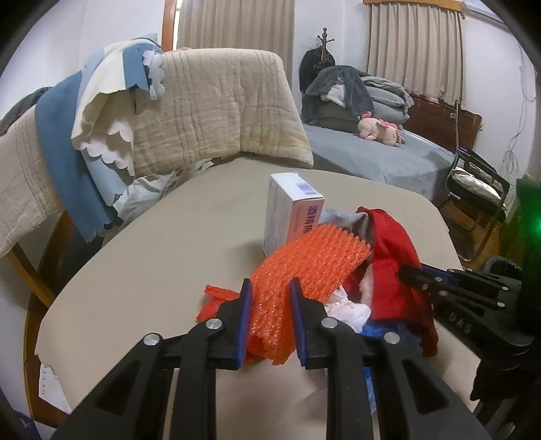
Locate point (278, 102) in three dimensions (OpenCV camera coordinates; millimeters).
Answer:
(18, -297, 412)

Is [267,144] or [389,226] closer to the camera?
[389,226]

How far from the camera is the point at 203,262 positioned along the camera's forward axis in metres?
0.245

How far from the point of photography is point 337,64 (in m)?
2.247

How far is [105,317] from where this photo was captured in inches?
6.52

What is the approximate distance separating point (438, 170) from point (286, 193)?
132.1cm

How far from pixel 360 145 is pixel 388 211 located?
2.355 ft

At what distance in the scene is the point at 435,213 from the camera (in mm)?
366

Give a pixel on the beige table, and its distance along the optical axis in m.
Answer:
[169,244], 0.268 m

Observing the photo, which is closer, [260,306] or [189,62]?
[260,306]

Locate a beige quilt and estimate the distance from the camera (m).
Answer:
(220, 102), 0.378 m

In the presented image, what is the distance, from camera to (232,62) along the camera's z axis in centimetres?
33.0

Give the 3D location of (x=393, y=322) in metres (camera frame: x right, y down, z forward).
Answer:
(0.110, 0.082, 0.148)

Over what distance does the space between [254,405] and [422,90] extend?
2900mm

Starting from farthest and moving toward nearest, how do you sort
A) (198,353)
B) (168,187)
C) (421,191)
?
1. (168,187)
2. (421,191)
3. (198,353)

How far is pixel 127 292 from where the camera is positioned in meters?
0.198

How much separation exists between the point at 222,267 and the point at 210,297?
44 millimetres

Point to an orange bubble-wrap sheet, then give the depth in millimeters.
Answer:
(304, 264), 143 millimeters

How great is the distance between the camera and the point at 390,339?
6.2 centimetres

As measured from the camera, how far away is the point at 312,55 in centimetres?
199.3
